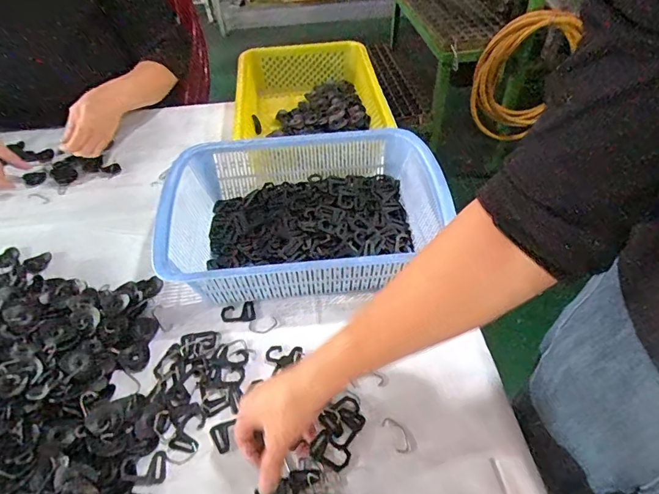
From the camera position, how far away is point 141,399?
0.475 meters

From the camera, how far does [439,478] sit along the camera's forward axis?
41.9 cm

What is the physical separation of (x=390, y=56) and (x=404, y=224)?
51.00 inches

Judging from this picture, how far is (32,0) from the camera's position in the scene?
0.644 meters

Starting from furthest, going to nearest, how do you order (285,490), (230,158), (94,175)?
(94,175)
(230,158)
(285,490)

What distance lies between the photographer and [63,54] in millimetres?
793

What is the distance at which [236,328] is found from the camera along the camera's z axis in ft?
1.756

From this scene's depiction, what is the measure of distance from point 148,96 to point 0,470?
673mm

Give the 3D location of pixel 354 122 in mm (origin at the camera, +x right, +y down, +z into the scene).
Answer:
(46, -230, 797)

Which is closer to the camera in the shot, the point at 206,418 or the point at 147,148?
the point at 206,418

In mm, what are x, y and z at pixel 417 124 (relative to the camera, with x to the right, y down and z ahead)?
(318, -445, 1564)

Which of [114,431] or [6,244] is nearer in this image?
[114,431]

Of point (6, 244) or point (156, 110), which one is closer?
point (6, 244)

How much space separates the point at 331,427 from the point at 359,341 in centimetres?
15.7

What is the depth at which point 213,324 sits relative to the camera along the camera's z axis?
1.769 feet

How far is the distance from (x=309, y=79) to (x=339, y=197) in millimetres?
404

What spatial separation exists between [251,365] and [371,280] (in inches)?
6.92

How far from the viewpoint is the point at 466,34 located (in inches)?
52.80

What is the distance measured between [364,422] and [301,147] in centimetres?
39.7

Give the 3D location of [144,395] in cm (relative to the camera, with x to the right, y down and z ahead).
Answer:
(-20.6, 16.5, 48.0)

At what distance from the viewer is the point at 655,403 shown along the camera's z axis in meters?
0.314

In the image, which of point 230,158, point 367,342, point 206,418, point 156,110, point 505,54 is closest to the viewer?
point 367,342

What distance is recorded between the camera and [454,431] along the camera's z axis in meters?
0.446
